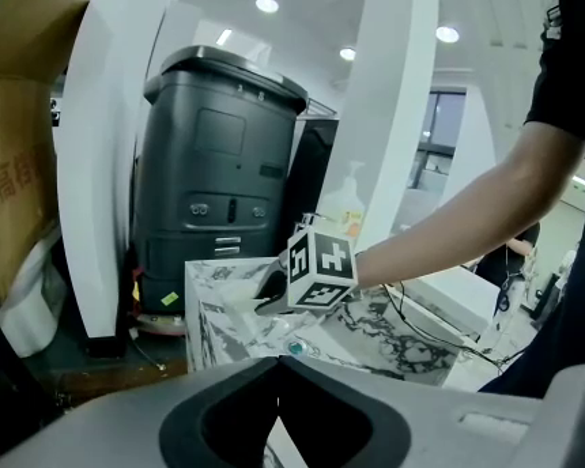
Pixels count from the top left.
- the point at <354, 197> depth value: 18.4 inches
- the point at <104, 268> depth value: 19.6 inches
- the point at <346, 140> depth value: 28.7 inches
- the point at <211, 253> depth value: 27.7 inches
